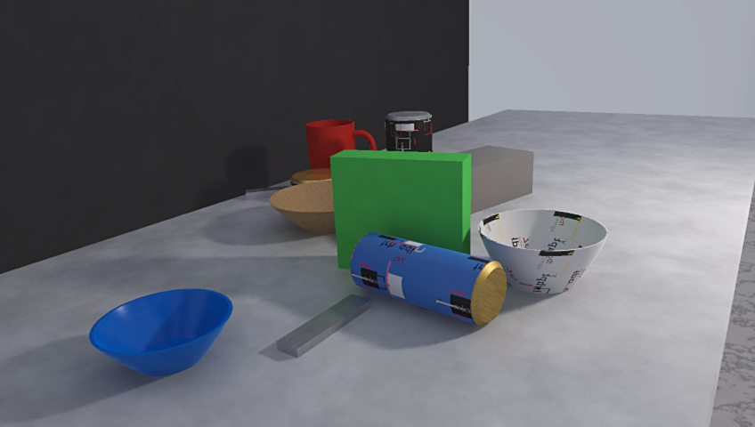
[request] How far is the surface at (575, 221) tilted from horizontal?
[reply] 71 degrees.
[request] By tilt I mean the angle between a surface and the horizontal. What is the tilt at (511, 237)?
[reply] 64 degrees.
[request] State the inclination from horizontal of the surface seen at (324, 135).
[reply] 89 degrees.
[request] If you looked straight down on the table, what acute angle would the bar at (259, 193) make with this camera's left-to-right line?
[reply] 13 degrees.
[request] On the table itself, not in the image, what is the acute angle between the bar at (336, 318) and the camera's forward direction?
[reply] 36 degrees.
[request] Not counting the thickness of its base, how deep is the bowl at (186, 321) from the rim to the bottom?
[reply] 3 cm.
